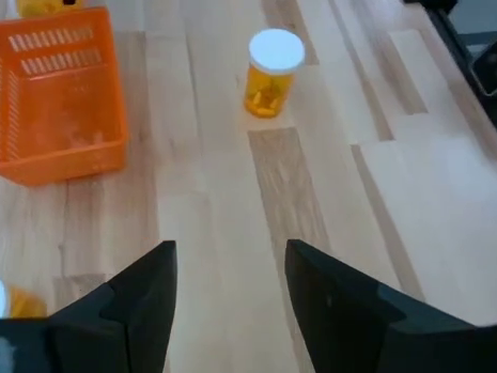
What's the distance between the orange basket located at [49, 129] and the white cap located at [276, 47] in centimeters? 21
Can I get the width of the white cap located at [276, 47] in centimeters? 4
